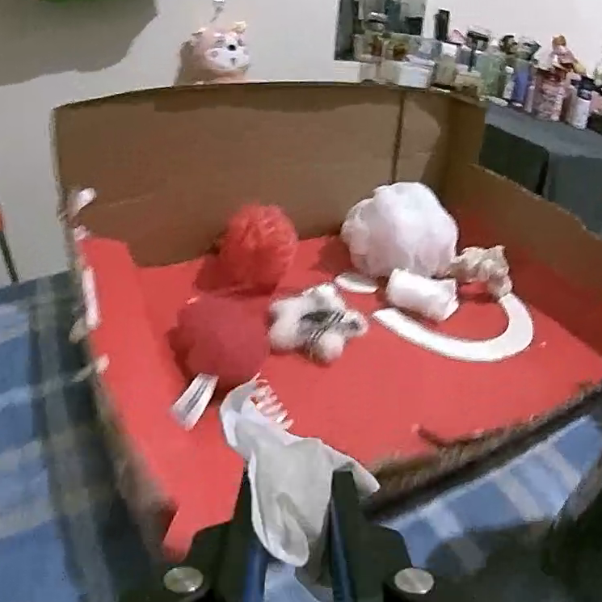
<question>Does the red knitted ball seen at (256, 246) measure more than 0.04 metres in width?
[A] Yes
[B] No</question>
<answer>A</answer>
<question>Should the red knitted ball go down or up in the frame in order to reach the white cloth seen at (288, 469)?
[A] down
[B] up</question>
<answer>A</answer>
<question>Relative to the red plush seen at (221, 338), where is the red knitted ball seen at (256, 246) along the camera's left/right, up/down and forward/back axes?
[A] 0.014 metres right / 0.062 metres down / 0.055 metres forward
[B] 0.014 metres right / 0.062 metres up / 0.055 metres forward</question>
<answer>B</answer>
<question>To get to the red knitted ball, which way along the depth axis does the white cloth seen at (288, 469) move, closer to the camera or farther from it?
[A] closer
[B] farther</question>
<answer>B</answer>
